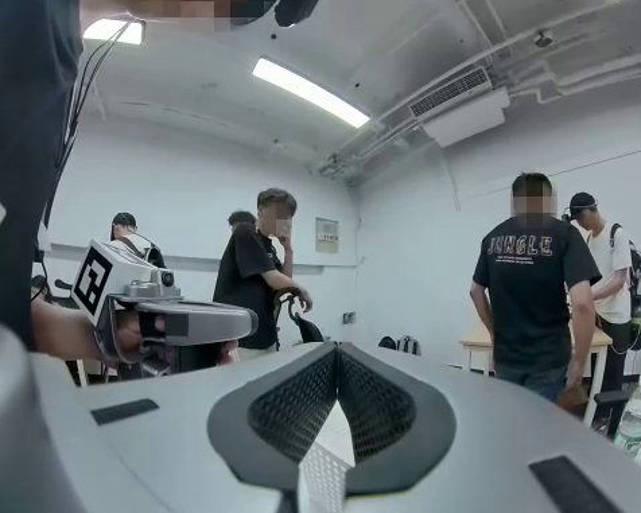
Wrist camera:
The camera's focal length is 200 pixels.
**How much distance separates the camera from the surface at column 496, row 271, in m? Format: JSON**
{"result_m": 0.713}

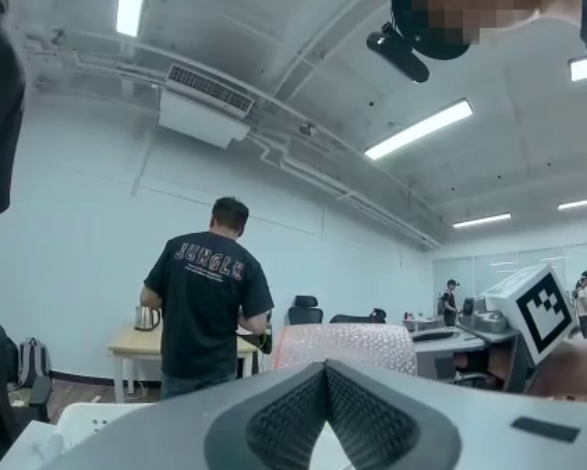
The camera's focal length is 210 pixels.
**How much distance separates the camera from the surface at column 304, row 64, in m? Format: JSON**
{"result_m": 2.118}

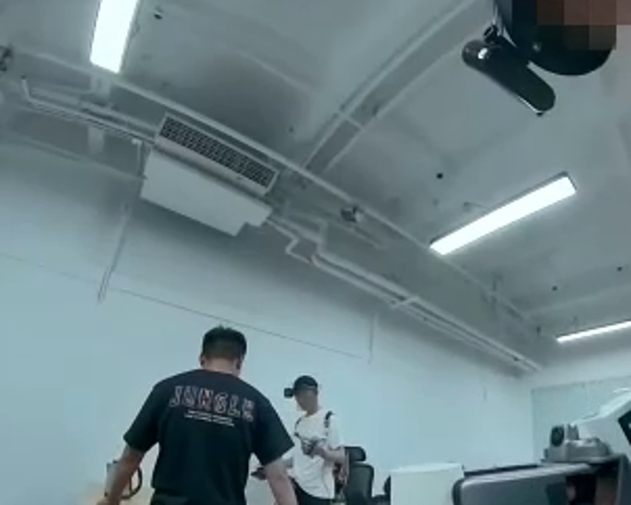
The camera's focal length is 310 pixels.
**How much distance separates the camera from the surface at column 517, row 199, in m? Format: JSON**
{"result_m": 2.087}

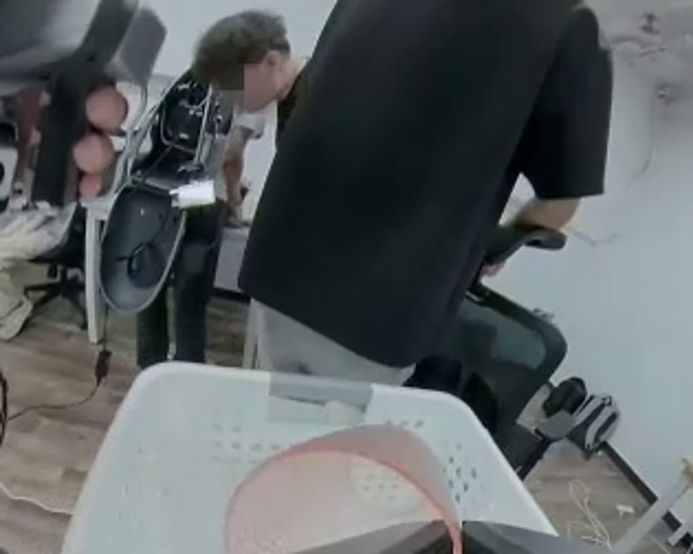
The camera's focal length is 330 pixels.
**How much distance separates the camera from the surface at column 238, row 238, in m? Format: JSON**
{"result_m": 1.816}

